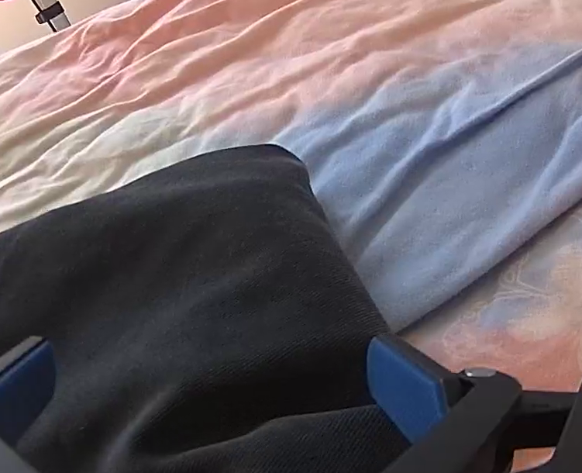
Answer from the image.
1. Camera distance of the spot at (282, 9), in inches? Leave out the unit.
19.9
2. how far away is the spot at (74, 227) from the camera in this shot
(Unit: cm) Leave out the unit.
25.8
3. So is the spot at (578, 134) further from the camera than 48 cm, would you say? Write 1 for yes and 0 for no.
0
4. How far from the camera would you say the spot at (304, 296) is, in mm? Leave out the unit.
209
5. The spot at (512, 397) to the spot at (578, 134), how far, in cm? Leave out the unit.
26.1
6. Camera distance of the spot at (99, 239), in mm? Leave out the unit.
250
